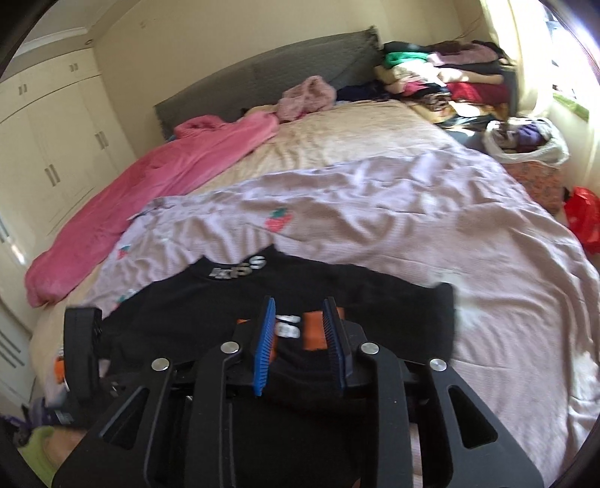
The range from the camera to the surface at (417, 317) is twenty-one centimetres.
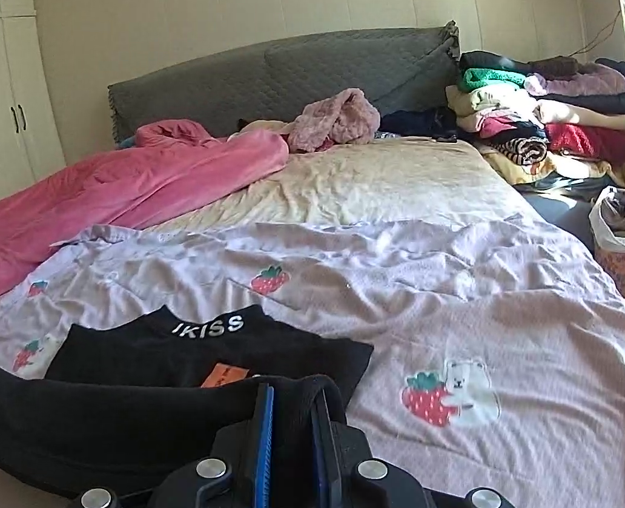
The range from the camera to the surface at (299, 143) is one hundred fifty-eight centimetres.
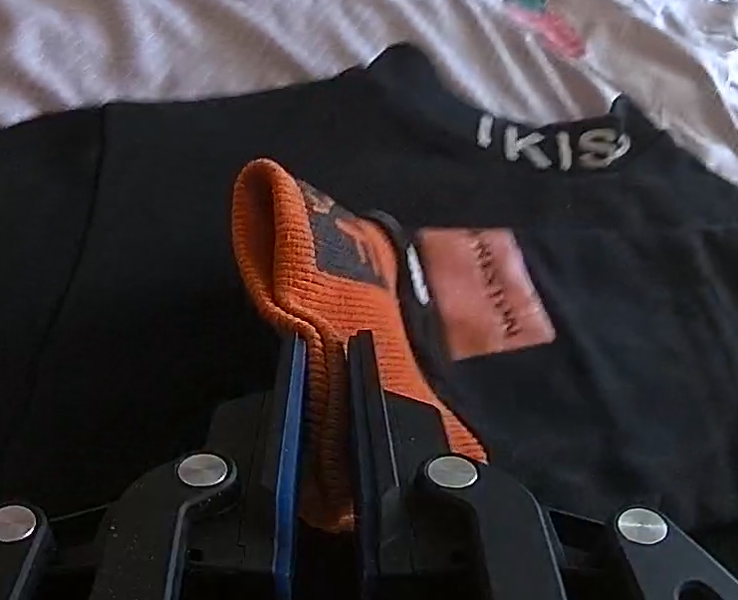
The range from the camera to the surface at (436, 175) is twenty-three centimetres.
